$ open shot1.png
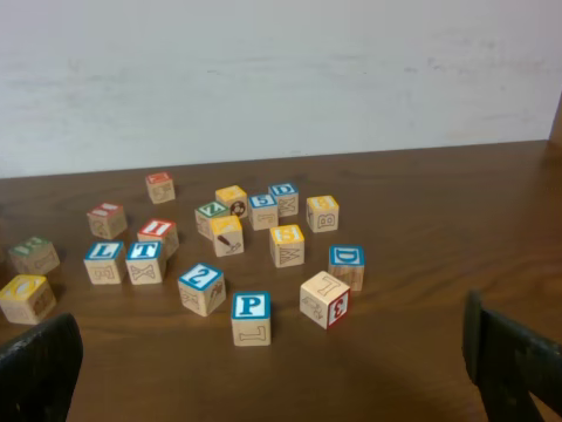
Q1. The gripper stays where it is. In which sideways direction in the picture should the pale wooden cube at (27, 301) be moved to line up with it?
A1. right

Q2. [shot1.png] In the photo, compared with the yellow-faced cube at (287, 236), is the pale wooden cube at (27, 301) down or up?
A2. down

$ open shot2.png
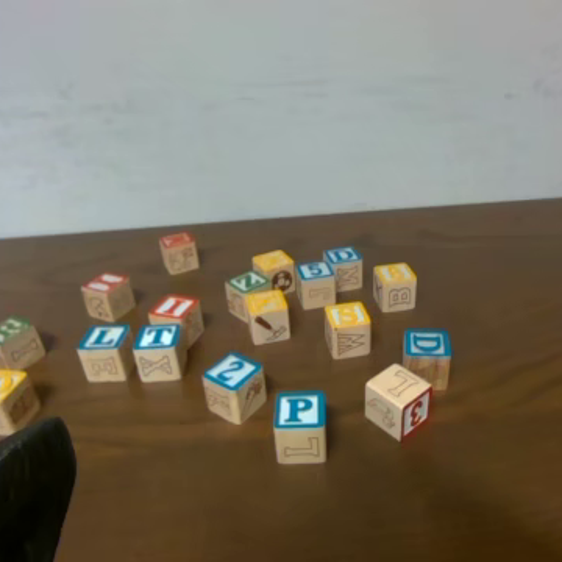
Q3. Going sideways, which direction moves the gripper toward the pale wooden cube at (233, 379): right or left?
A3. left

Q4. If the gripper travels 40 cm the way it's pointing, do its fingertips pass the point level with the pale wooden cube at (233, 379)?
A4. yes

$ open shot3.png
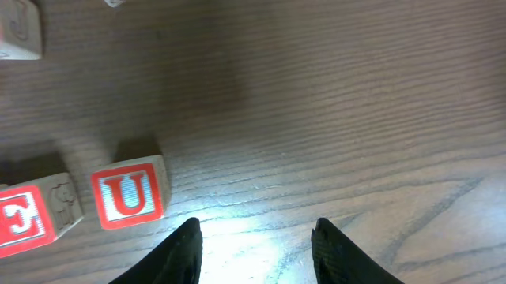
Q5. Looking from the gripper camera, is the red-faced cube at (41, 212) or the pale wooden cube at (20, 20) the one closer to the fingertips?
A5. red-faced cube

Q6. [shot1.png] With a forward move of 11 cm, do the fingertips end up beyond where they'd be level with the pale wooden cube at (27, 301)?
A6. no

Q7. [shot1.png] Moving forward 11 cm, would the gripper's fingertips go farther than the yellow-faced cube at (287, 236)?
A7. no

